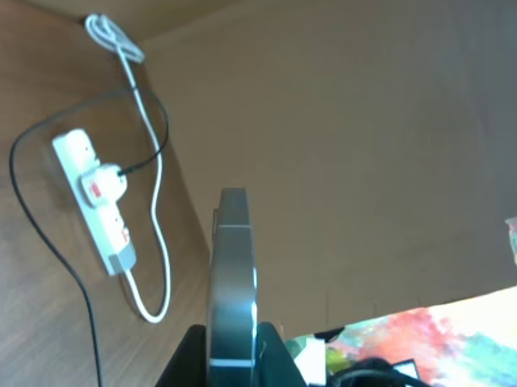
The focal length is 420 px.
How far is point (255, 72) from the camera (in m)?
0.874
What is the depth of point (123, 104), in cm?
76.8
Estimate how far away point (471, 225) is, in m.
0.873
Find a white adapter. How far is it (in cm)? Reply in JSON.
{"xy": [97, 184], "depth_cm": 52.2}
